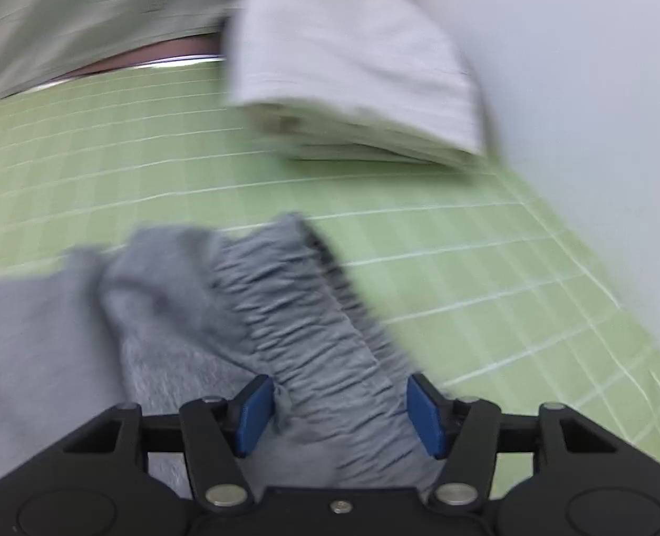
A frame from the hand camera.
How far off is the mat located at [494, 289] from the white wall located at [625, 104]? 0.199 m.
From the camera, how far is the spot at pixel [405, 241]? 0.270 m.
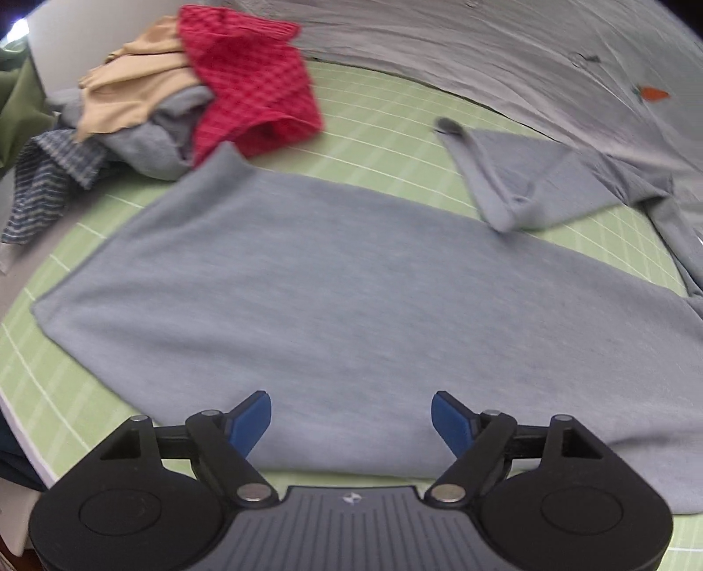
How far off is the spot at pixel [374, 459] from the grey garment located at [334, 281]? 0.117 m.
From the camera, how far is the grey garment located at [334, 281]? 0.219 m.
